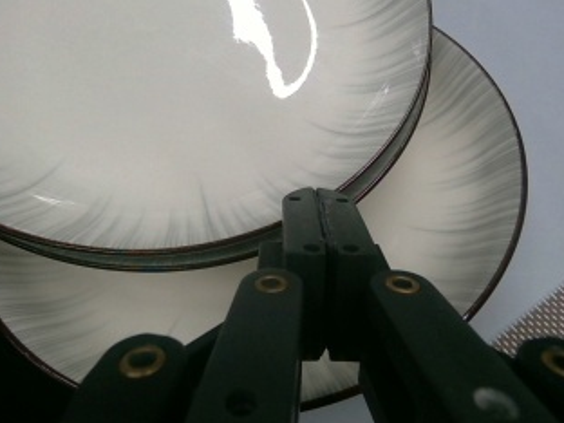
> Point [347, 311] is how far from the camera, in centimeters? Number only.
7.7
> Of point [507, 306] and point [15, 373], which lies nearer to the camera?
point [507, 306]
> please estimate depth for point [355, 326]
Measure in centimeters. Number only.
7.7
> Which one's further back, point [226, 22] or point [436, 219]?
point [226, 22]
